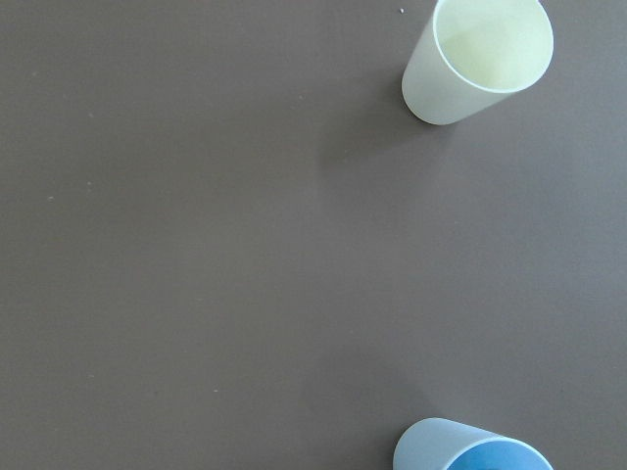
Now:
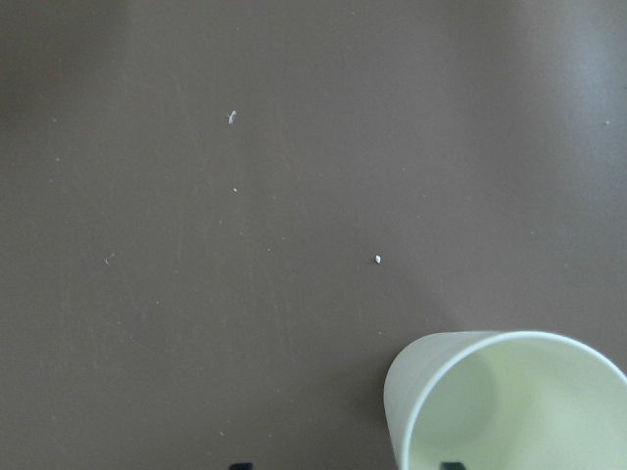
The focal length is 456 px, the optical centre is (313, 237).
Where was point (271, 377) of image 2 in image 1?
[332, 65]
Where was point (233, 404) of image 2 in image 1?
[308, 78]
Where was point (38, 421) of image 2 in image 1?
[182, 71]
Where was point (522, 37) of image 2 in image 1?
out of view
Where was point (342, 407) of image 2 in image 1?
[374, 89]
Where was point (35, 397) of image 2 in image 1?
[181, 56]
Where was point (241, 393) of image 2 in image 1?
[313, 72]
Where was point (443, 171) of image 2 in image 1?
out of view
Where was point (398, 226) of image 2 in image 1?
out of view
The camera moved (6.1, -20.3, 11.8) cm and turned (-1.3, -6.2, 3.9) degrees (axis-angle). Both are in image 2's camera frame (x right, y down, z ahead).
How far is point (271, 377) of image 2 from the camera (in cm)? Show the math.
Same point in image 1: (332, 65)
Lens distortion: small
Corrected for the turn = (332, 65) rotated by (1.3, 6.2, -3.9) degrees = (370, 49)
Disparity in y = 49 - 377 = -328 px
Pixels from centre = 49 - 237 = -188 px
Depth = (focal length × move down - pixels from centre × move ahead) / disparity = (456 × (-20.3) - (-188) × 11.8) / (-328) = (-9256.8 - (-2218.4)) / (-328) = -7038.4 / (-328) = 21.5 cm
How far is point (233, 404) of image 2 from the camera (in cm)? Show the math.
Same point in image 1: (308, 78)
Lens distortion: small
Corrected for the turn = (308, 78) rotated by (1.3, 6.2, -3.9) degrees = (346, 65)
Disparity in y = 65 - 404 = -339 px
Pixels from centre = 65 - 237 = -172 px
Depth = (focal length × move down - pixels from centre × move ahead) / disparity = (456 × (-20.3) - (-172) × 11.8) / (-339) = (-9256.8 - (-2029.6)) / (-339) = -7227.2 / (-339) = 21.3 cm
